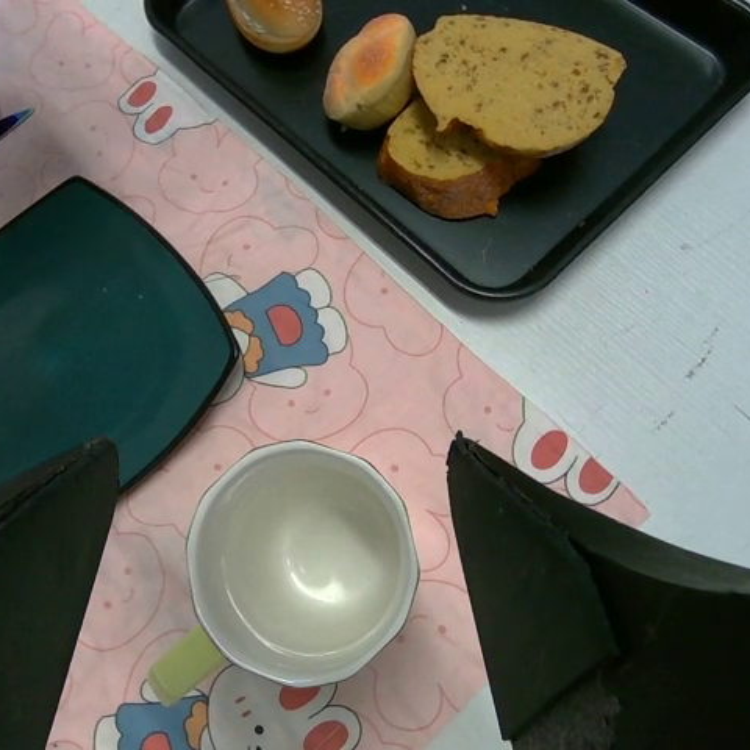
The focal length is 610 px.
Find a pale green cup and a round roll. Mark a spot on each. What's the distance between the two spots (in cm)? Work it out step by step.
Pale green cup: pixel (300, 564), depth ≈ 31.0 cm
Round roll: pixel (369, 71), depth ≈ 34.1 cm
Offset across the image ≈ 27.0 cm
Depth offset = 34.1 - 31.0 = 3.1 cm
Straight-line distance = √(offset across the image² + depth offset²) = √(27.0² + 3.1²) = 27.2 cm
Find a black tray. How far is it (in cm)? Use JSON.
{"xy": [652, 141], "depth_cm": 35.3}
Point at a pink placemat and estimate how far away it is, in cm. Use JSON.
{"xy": [402, 360], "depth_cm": 34.2}
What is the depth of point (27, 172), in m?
0.412
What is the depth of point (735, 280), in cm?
32.8
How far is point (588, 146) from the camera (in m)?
0.359
